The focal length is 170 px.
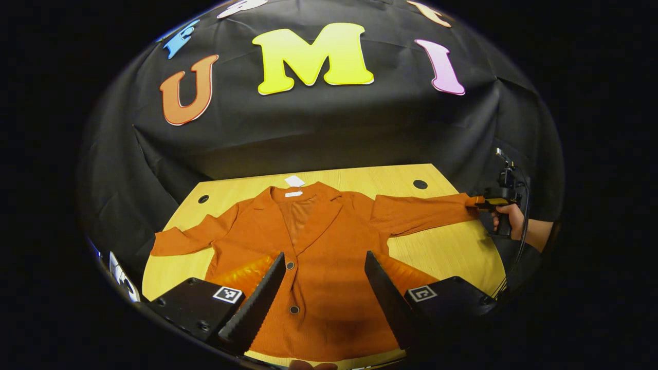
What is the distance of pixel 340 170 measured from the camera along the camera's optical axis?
0.610 meters

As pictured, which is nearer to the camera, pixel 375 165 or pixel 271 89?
pixel 271 89

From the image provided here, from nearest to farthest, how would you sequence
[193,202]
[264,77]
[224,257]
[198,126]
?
[224,257] → [264,77] → [198,126] → [193,202]

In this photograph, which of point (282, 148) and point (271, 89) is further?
point (282, 148)

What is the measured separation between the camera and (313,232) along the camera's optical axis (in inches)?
15.14

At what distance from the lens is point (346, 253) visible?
320 millimetres

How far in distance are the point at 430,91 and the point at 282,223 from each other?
26.09 inches

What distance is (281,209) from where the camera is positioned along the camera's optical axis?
46.2 cm

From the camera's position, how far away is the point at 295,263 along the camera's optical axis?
0.304 metres

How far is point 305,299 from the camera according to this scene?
235mm

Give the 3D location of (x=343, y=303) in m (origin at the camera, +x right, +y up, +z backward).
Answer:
(0.027, -0.237, -0.227)

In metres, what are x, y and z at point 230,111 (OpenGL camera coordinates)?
(-0.327, 0.290, -0.423)

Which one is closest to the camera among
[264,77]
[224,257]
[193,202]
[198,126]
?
[224,257]

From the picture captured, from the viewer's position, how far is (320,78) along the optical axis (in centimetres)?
38.1

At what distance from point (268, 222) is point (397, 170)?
1.669 feet

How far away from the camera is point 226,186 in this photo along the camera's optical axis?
606 mm

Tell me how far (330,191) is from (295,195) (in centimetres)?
11.3

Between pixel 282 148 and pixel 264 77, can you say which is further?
pixel 282 148

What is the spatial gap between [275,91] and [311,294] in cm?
59.1

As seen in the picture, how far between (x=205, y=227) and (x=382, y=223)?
0.524 m

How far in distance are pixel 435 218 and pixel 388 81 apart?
0.477 metres

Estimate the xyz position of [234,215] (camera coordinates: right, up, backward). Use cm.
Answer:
(-30.0, -9.9, -45.7)

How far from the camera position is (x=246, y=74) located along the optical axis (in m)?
0.346
